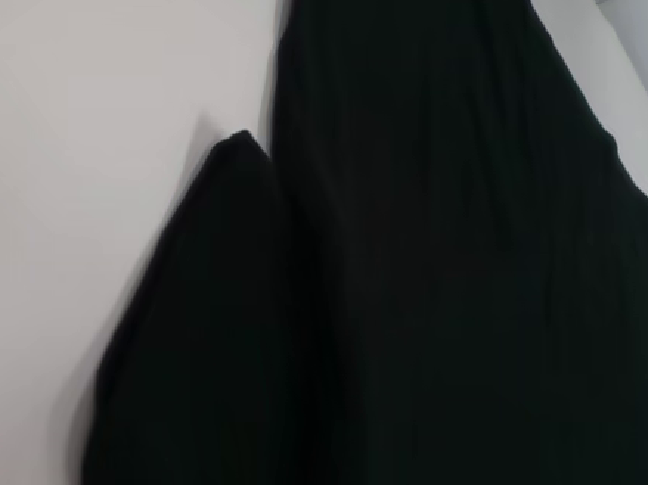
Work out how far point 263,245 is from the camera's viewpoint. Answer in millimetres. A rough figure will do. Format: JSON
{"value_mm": 282}
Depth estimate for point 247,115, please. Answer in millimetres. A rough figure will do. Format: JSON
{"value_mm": 305}
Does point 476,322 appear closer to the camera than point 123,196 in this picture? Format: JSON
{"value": false}
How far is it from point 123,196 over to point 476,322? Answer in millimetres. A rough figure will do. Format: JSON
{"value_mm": 216}
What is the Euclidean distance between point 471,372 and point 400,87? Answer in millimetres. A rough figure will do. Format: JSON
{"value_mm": 136}
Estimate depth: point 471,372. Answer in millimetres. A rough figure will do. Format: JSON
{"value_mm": 390}
